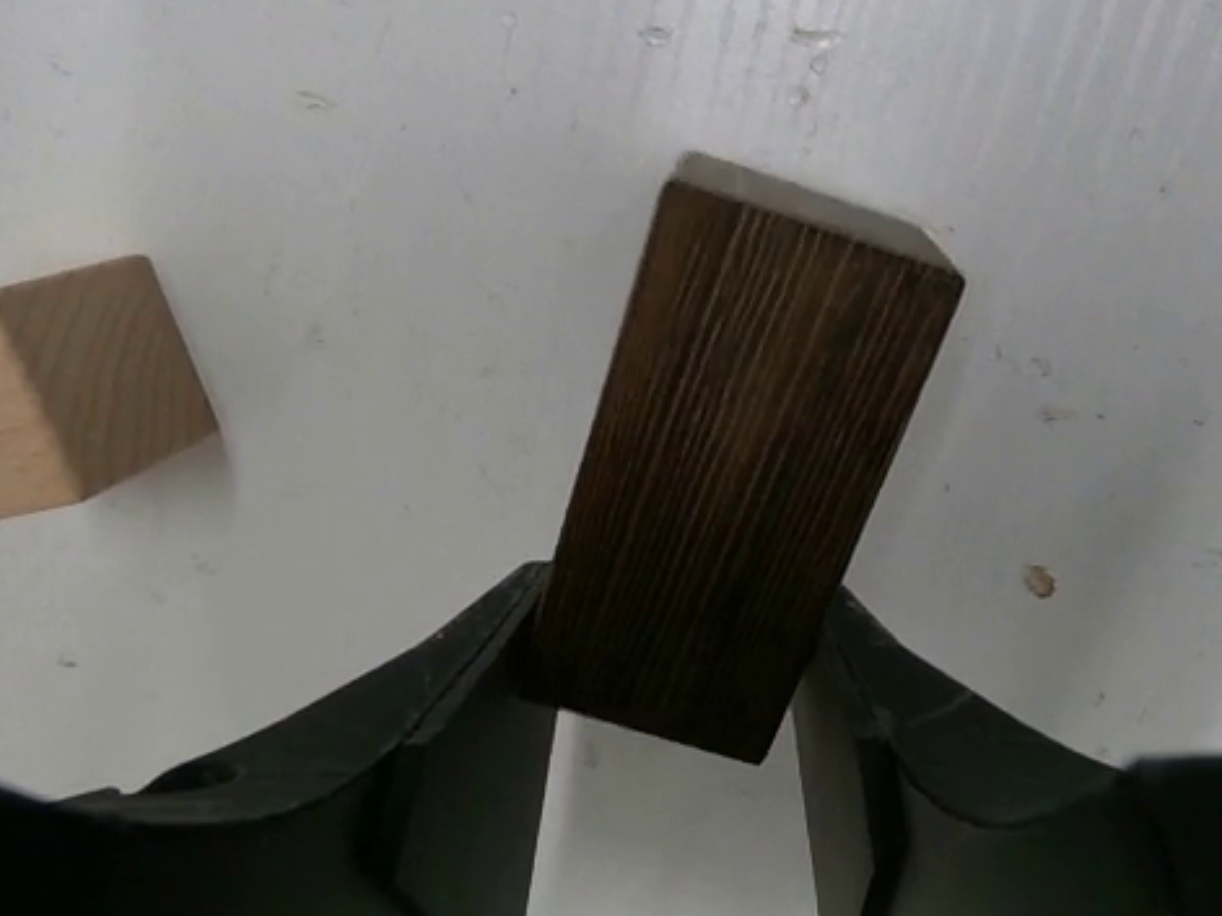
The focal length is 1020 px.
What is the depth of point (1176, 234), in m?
0.123
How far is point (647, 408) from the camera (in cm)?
11.0
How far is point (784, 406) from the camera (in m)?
0.108
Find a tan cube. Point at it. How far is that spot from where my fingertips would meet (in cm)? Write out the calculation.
Where the fingertips would meet: pixel (667, 587), depth ≈ 14.9 cm
Tan cube: pixel (29, 395), depth ≈ 13.1 cm
Ahead = object depth − fingertip depth = 13.1 − 14.9 = -1.8 cm
Right of the fingertips ≈ -8.3 cm
Down from the fingertips ≈ -2.7 cm
Straight-line distance = √(ahead² + right² + down²) = √((-1.8)² + (-8.3)² + (-2.7)²) = 8.9 cm
